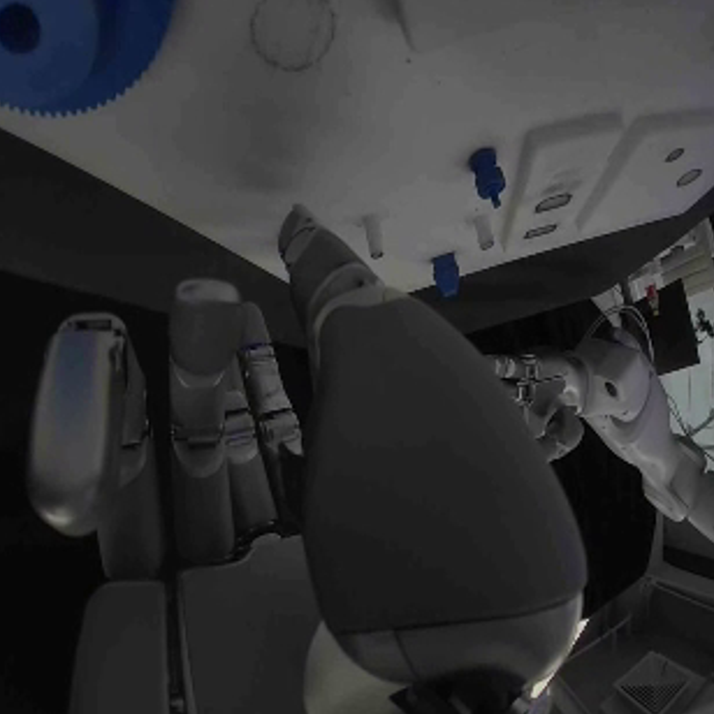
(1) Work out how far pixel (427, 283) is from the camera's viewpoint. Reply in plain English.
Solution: Looks like 29 cm.
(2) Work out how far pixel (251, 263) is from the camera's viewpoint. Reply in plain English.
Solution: 18 cm from the camera.
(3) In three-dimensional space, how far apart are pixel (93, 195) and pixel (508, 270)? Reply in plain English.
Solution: 34 cm
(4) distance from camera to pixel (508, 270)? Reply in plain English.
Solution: Around 31 cm.
